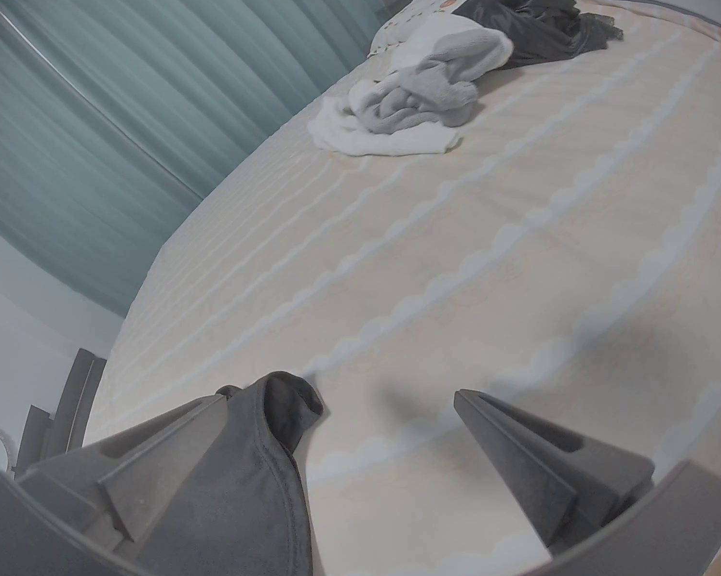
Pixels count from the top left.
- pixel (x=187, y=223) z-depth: 1026 millimeters.
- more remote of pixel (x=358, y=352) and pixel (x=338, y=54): Pixel (x=338, y=54).
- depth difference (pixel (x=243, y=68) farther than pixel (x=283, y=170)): 438 millimeters.
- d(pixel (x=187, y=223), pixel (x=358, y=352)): 1245 millimeters.
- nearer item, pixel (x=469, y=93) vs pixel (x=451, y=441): Pixel (x=451, y=441).
